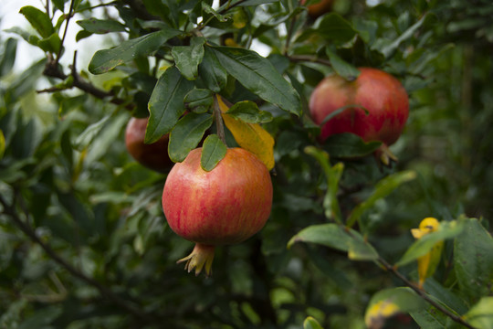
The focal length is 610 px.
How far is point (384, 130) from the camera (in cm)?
55.6
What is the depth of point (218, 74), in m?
0.48
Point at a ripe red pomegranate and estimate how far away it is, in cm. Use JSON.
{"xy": [216, 203], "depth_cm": 43.9}
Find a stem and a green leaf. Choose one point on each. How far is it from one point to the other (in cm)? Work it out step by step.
Stem: at (219, 120), depth ≈ 47.9 cm
Green leaf: at (130, 50), depth ≈ 46.9 cm
Offset in the image plane ≈ 8.6 cm
Depth offset = 47.9 − 46.9 = 1.0 cm
Straight-line distance = √(offset in the image plane² + depth offset²) = √(8.6² + 1.0²) = 8.7 cm
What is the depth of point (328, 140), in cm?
58.0
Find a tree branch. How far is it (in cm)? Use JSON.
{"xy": [80, 83], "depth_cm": 55.2}
